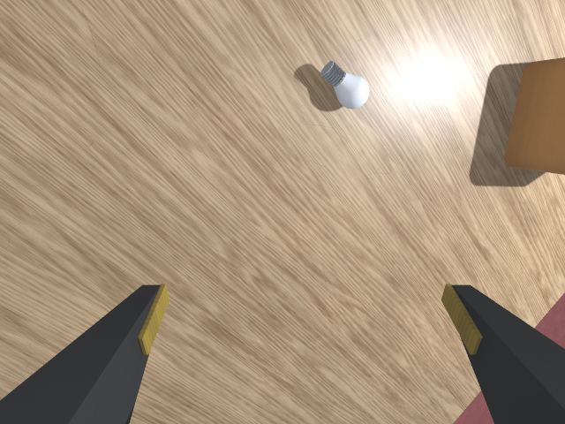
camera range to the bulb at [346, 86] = 23.7 cm
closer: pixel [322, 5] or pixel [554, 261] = pixel [322, 5]
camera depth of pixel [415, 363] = 35.6 cm
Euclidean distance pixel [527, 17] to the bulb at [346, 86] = 19.4 cm
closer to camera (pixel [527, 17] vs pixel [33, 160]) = pixel [33, 160]
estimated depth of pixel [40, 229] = 20.7 cm
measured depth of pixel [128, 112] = 21.0 cm
